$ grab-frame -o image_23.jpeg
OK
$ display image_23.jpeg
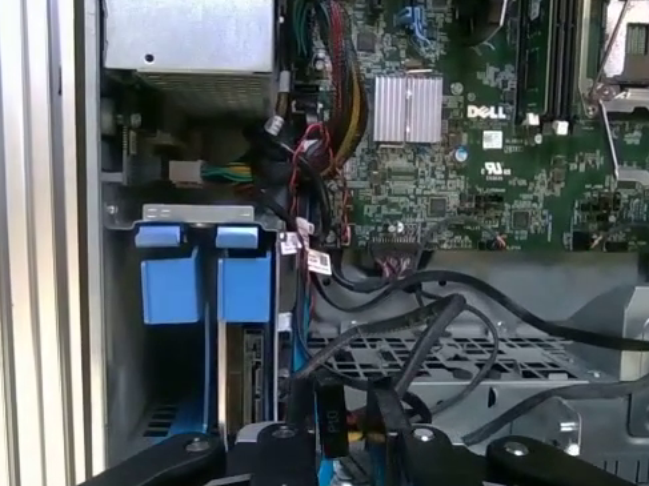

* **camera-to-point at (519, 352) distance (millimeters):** 342
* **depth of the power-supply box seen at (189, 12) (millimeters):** 192
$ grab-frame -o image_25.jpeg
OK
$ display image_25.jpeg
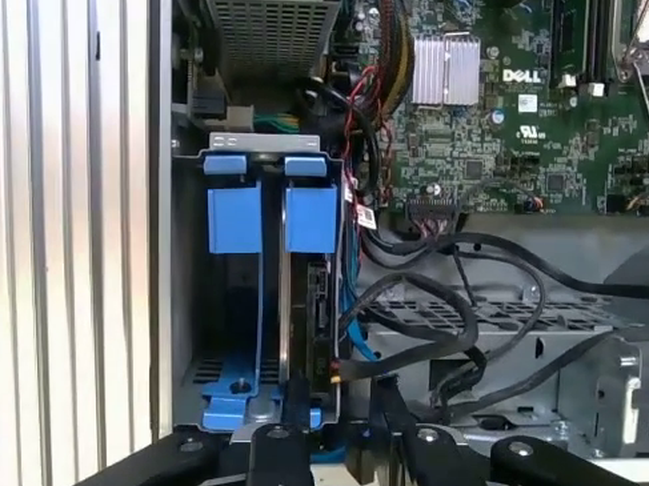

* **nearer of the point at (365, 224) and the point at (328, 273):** point at (328, 273)
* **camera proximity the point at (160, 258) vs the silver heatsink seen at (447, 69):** point at (160, 258)
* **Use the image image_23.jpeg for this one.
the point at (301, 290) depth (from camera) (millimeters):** 292
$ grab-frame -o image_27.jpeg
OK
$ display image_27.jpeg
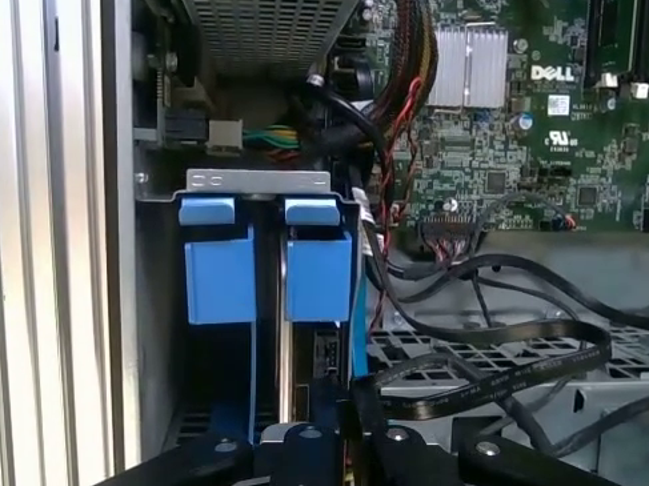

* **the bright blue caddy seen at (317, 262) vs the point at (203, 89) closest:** bright blue caddy seen at (317, 262)
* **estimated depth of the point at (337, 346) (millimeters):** 180
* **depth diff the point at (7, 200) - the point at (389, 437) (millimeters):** 172
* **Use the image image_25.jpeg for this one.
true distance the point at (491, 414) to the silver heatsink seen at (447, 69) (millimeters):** 217
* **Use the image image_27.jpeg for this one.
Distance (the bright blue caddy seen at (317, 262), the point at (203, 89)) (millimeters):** 86
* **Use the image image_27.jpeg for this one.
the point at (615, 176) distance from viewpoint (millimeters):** 332
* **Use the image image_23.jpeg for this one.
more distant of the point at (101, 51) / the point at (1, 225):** point at (1, 225)
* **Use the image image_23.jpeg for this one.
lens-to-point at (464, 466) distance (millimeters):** 92
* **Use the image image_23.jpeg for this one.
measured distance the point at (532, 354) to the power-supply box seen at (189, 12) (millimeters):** 278
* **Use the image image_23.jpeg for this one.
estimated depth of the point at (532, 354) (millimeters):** 337
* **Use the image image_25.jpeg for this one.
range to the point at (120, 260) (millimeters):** 345
